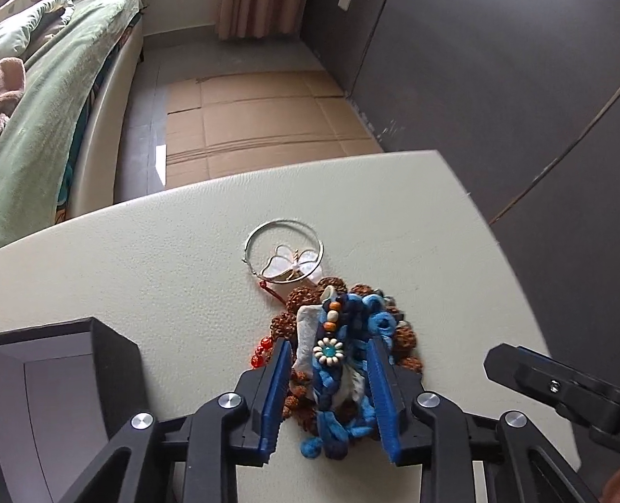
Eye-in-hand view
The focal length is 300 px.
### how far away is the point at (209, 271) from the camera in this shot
Around 18.0 cm.

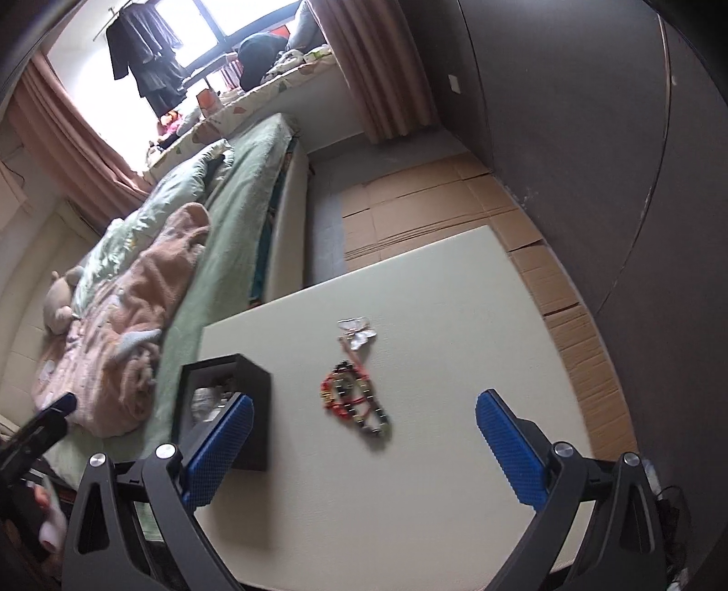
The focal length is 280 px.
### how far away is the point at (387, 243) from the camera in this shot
Around 101.4 cm.

